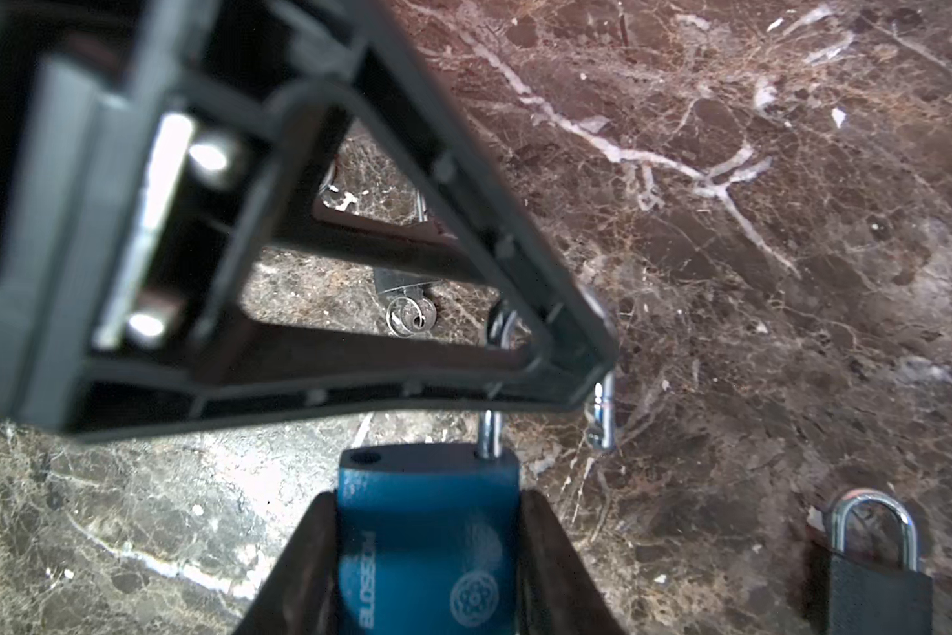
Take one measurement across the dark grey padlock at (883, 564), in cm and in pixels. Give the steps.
True size ≈ 3.1 cm
Endpoints: (827, 564), (917, 565)
Size in the image = √((917 − 827)² + (565 − 564)²) = 90 px
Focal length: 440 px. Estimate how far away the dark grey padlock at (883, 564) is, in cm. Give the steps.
Distance = focal length × true size ÷ size in the image = 440 × 3.1 ÷ 90 = 15.2 cm
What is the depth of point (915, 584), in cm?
14.8
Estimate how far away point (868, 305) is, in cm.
17.6
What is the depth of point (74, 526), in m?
0.214
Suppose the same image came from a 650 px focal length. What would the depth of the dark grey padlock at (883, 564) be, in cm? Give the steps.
Distance = focal length × true size ÷ size in the image = 650 × 3.1 ÷ 90 = 22.4 cm
